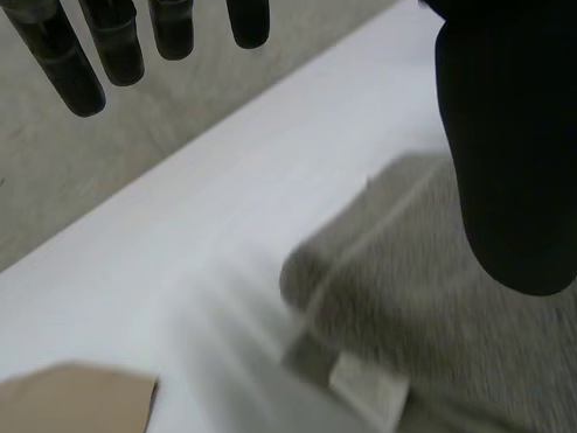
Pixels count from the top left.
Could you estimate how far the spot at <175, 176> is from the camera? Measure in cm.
The spot at <175, 176> sits about 60.6 centimetres away.
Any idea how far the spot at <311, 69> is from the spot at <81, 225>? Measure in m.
The distance is about 0.417 metres.
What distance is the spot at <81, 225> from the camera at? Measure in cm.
Roughly 61.4 centimetres from the viewpoint.
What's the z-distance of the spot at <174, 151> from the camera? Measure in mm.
Depth: 692 millimetres.
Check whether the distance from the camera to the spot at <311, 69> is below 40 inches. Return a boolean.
True
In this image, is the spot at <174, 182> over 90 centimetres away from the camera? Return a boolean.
False
